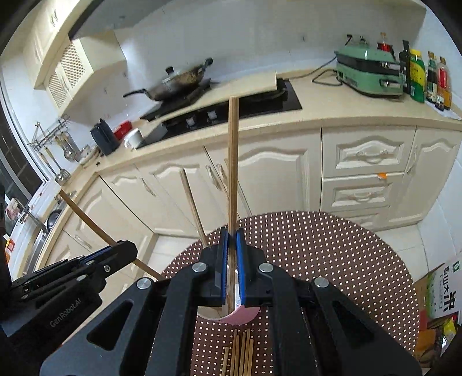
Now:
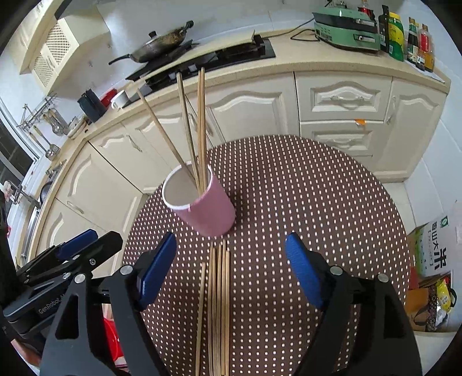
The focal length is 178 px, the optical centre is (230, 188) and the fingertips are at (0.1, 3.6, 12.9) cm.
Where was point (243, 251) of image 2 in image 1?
[267, 341]
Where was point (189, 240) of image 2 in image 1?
[213, 325]
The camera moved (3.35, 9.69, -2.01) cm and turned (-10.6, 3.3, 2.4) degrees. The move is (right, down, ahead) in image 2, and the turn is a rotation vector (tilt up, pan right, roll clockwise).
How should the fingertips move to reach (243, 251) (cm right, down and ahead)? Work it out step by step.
In image 1: (267, 341)
Lens distortion: too large to triangulate
Estimated depth ≈ 26.2 cm
Right of the camera ≈ 2.0 cm
Down from the camera ≈ 9.7 cm
From the fingertips = (right, down, depth) - fingertips = (2.0, 9.7, 26.2) - (0.1, 3.6, 12.9) = (1.9, 6.1, 13.3) cm
Is that point where the fingertips would close? no
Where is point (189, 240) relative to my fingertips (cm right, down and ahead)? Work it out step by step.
In image 1: (213, 325)
Lens distortion: too large to triangulate
Estimated depth ≈ 30.1 cm
Right of the camera ≈ -7.2 cm
Down from the camera ≈ 9.2 cm
From the fingertips = (right, down, depth) - fingertips = (-7.2, 9.2, 30.1) - (0.1, 3.6, 12.9) = (-7.3, 5.6, 17.2) cm
Is that point where the fingertips would close? no
